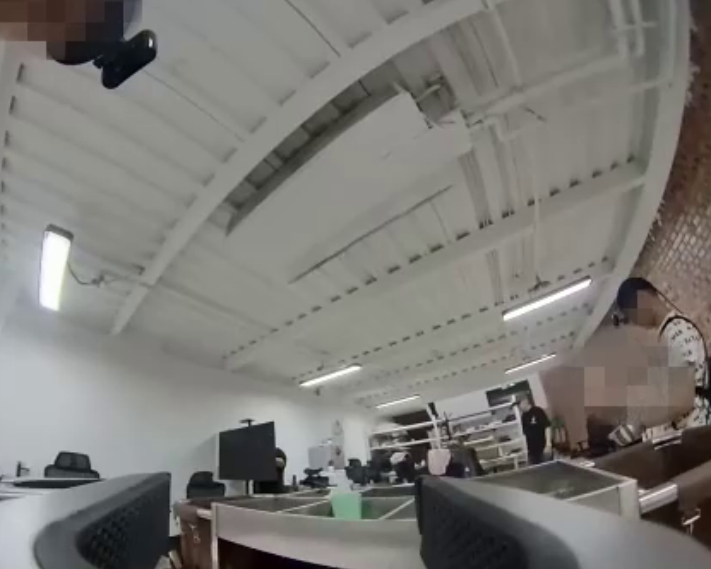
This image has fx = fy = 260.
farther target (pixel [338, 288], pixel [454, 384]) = pixel [454, 384]
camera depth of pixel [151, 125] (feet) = 4.0
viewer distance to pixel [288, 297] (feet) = 9.4
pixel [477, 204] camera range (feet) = 7.7
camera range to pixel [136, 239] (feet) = 5.8
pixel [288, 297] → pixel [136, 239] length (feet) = 5.5
